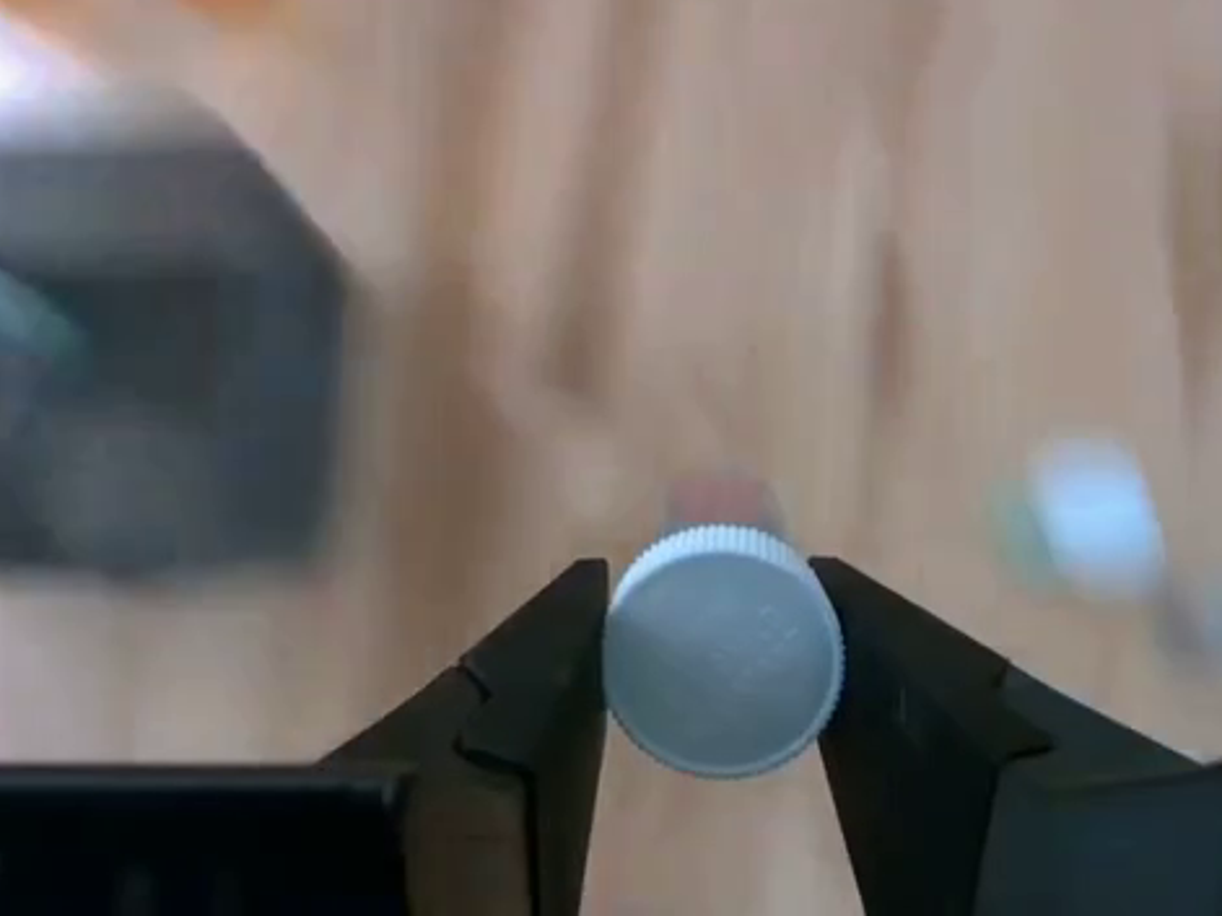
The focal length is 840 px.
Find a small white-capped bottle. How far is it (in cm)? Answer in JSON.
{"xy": [727, 650], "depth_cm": 9.0}
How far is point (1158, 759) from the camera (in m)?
0.060
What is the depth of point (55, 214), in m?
0.317
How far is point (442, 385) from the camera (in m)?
0.319
